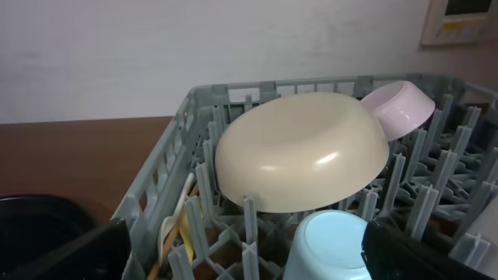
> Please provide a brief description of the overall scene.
A grey dish rack with upright prongs stands on a brown surface in front of a pale wall. It holds a large cream bowl, a smaller pink vessel, a pale blue-white cup and some utensils at the left side. A dark rounded object is partly visible at the lower left, and dark gripper parts appear along the bottom edge.
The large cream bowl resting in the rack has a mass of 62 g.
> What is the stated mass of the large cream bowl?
The stated mass of the large cream bowl is 62 g.
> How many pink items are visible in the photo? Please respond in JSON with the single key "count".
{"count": 1}
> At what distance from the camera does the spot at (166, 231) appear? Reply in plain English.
275mm.
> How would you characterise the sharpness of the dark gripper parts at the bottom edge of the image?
Blurry and out of focus.
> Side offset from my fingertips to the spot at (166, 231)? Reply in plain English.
Estimate: 89mm to the left.
